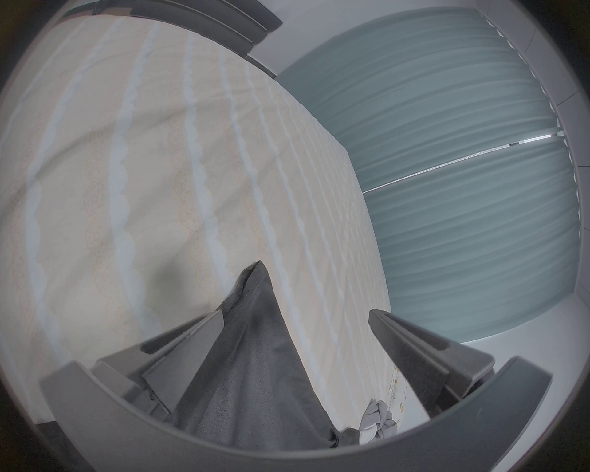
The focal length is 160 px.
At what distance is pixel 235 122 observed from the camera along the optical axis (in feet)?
0.644

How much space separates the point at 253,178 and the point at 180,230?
0.119 m

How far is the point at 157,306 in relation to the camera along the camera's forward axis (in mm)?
88

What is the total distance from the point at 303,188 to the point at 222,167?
0.176 m

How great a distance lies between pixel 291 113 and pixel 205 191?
0.401 metres

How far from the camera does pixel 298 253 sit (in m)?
0.245

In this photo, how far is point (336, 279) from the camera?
32.9 centimetres

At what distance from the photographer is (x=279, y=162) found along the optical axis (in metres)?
0.265

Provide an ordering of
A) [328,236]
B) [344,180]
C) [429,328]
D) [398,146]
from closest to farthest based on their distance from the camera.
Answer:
[328,236] < [344,180] < [398,146] < [429,328]

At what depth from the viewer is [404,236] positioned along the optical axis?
3.736 ft

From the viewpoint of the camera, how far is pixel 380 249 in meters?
1.263

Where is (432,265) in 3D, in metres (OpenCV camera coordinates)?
(1.138, 0.248, 1.049)

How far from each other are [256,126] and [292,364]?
1.167 ft

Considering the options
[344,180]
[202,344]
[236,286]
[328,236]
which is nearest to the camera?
[202,344]

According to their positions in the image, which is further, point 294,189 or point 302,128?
point 302,128

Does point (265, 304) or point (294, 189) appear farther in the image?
point (294, 189)

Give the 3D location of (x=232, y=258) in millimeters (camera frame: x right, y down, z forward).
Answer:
(-62, 22, 153)

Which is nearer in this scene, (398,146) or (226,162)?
(226,162)

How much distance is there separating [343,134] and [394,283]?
1385 mm

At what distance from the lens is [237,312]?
0.130 metres

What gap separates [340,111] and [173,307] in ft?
5.396

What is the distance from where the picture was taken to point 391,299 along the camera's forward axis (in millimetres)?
1284

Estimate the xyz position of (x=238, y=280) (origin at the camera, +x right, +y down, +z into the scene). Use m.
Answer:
(-0.056, 0.045, 0.151)
